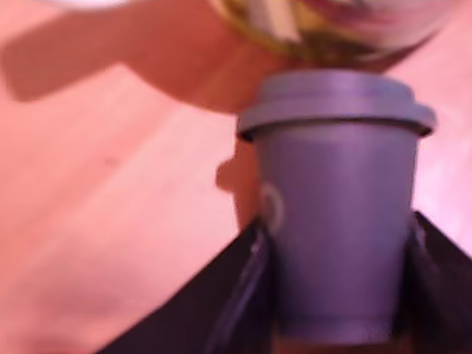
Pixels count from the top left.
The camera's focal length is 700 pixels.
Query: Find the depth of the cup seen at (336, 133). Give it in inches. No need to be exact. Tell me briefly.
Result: The cup seen at (336, 133) has a depth from the camera of 4in.
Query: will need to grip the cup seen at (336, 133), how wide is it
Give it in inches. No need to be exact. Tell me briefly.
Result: A grasp on the cup seen at (336, 133) requires a jaw opening of about 1in.
